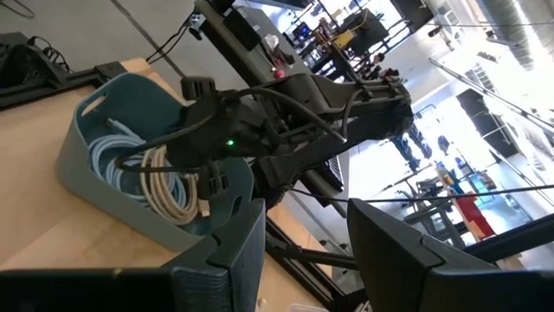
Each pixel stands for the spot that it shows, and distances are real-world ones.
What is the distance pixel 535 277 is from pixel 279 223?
69.4cm

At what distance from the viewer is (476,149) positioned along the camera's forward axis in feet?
13.890

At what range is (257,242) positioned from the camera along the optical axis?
8.5 cm

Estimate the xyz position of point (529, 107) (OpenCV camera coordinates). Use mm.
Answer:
(3336, -692, 3696)

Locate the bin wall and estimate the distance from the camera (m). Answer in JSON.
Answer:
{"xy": [78, 165], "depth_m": 0.341}

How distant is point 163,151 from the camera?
46.0 centimetres

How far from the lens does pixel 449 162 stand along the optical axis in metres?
4.351

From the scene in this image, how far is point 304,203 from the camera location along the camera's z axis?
2630 mm

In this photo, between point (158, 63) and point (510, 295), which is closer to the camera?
point (510, 295)

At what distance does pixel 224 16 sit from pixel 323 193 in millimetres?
607

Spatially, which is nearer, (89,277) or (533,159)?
(89,277)

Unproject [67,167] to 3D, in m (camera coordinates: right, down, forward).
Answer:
(-0.269, 0.011, 0.353)

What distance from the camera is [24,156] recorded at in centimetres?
36.1

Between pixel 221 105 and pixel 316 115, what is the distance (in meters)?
0.107

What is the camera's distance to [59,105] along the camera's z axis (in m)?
0.430

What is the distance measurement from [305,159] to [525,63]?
4321 mm

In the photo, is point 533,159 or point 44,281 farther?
point 533,159

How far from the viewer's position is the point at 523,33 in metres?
3.257
